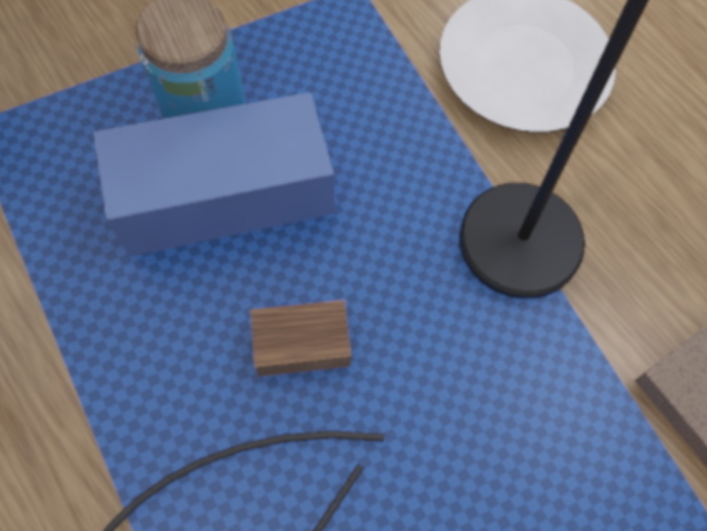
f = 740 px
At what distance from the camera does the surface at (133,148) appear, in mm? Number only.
572
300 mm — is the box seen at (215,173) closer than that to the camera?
no
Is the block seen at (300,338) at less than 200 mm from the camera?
no
